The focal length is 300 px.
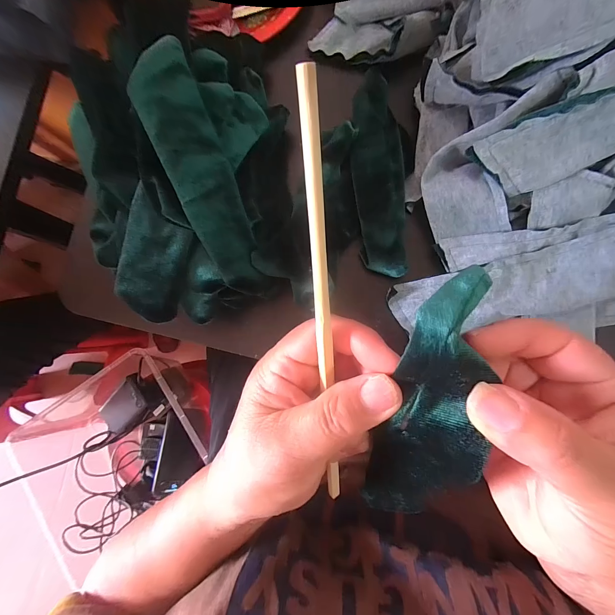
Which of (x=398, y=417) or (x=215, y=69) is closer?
(x=398, y=417)

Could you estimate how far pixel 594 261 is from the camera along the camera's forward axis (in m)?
0.218

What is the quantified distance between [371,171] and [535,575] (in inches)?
11.30

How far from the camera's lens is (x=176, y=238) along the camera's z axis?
20.5 centimetres

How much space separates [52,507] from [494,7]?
90.1 cm

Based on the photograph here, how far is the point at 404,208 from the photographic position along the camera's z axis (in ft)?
0.805

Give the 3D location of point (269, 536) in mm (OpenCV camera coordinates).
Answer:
(-26, 155, 200)

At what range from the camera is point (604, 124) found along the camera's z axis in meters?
0.194

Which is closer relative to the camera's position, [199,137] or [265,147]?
[199,137]

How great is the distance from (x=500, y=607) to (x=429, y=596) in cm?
3.5

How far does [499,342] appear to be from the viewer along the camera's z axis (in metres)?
0.121

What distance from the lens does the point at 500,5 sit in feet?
0.563

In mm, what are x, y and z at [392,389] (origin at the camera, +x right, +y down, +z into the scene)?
(36, 35, 124)

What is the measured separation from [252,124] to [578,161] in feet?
0.764

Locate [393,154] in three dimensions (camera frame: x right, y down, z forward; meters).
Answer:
(0.071, -0.125, 0.241)

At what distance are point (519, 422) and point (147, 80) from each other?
26.8 cm

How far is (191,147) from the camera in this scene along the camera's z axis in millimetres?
195

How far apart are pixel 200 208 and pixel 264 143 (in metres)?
0.096

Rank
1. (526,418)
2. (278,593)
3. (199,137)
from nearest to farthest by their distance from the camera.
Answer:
(526,418), (278,593), (199,137)

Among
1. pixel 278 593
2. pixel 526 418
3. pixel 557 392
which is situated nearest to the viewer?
pixel 526 418

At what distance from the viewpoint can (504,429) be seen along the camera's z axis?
4.35 inches

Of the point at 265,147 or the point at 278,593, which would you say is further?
the point at 265,147

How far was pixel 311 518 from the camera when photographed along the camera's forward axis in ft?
0.713
